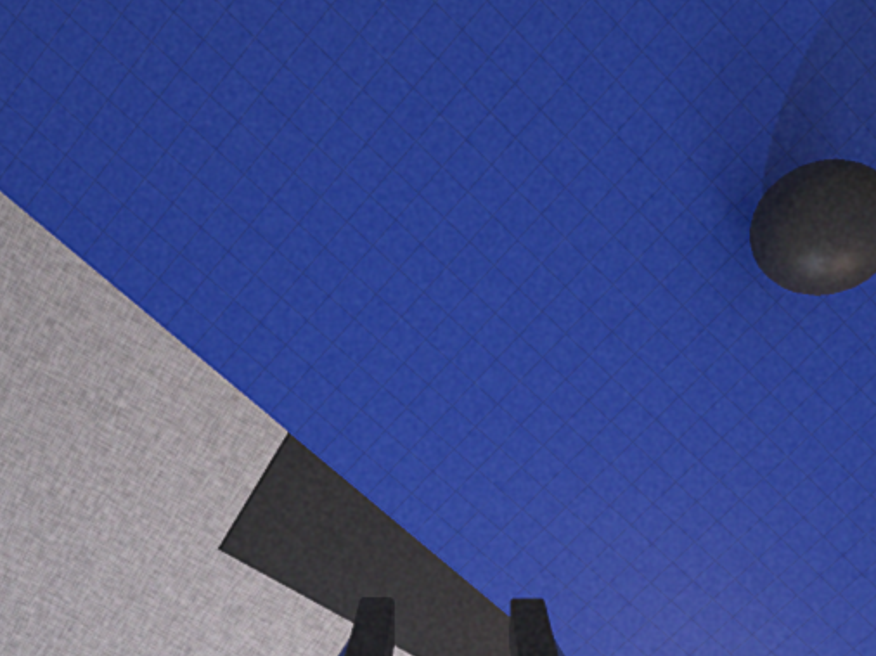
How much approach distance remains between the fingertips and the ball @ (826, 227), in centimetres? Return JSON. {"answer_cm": 13.0}
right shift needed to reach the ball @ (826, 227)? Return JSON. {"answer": true}
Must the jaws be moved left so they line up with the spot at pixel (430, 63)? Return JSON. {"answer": true}
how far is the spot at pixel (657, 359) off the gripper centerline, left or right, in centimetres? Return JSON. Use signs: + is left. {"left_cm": -10.1}
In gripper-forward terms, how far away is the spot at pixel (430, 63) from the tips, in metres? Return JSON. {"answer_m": 0.181}
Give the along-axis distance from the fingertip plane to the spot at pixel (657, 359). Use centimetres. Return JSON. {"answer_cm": 18.4}
